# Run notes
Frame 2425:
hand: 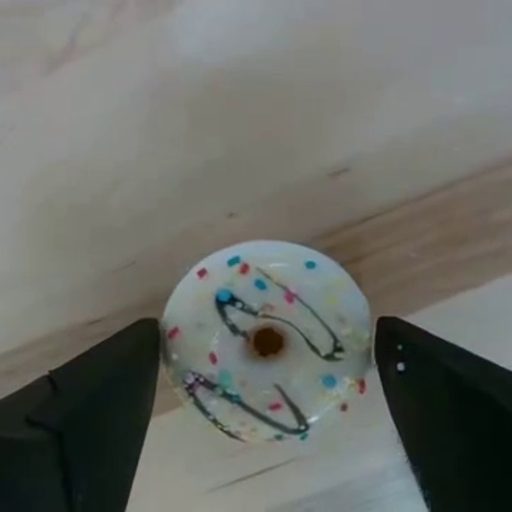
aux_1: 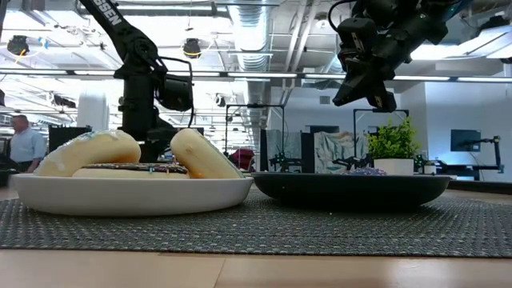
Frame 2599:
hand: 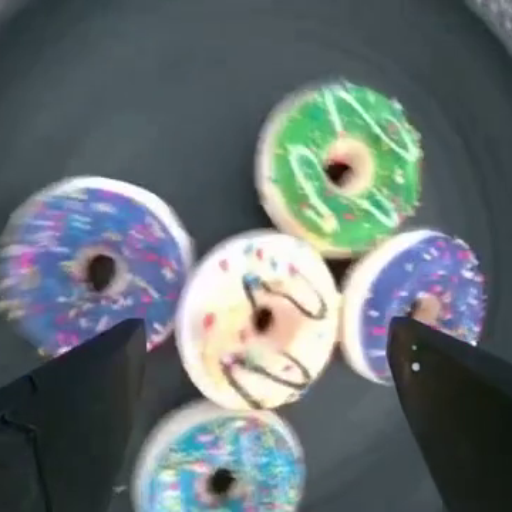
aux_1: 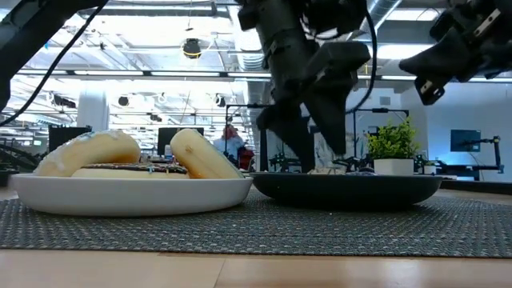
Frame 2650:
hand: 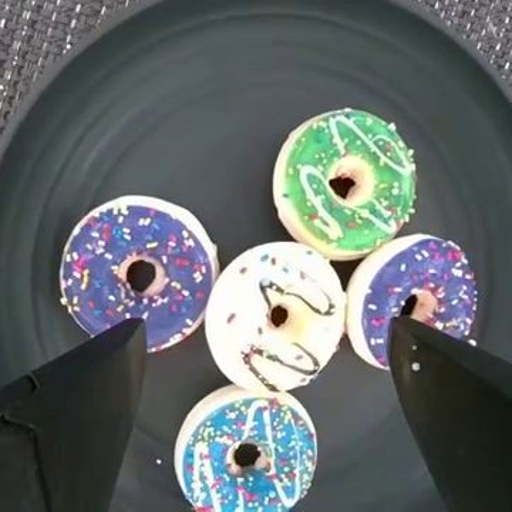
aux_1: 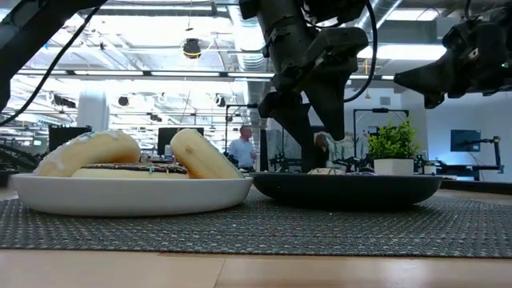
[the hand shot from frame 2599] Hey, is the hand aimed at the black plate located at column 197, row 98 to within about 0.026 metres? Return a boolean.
False
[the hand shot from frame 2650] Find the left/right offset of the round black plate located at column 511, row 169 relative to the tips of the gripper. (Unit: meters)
right by 0.090
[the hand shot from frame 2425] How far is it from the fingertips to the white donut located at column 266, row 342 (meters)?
0.008
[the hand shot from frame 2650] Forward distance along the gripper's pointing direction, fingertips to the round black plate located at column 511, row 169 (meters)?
0.068
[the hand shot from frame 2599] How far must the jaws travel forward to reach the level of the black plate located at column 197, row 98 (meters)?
0.038
